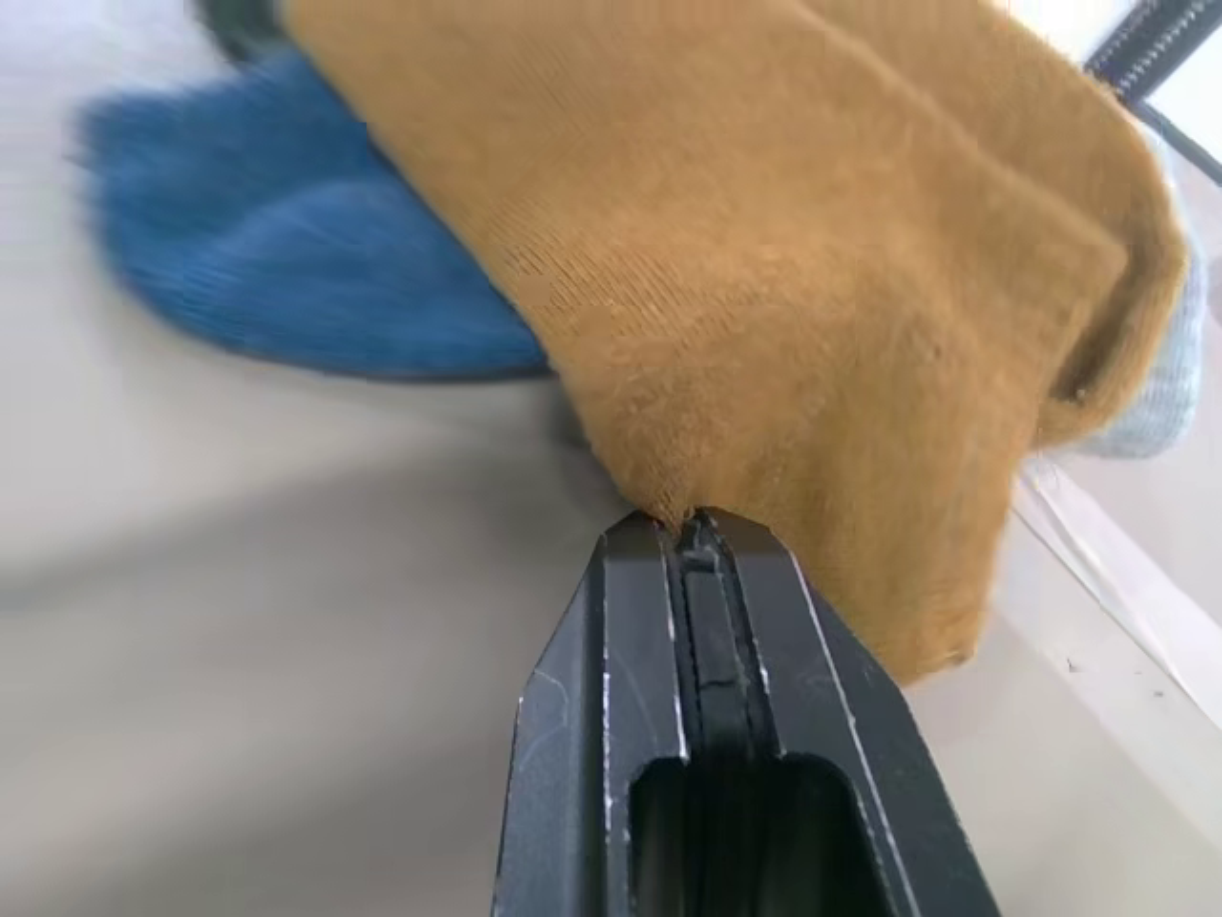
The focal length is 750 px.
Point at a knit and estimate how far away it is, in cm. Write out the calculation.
Position in the image: (252, 214)
Edge pixels: (196, 336), (396, 173)
Span in pixels = sqrt((396 - 196)^2 + (336 - 173)^2) = 258 px
True span: about 3.9 cm
Depth = focal length * true span / span in pixels = 750 * 3.9 / 258 = 11.3 cm
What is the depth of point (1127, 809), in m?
0.123
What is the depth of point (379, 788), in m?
0.084
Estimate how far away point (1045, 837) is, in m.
0.112
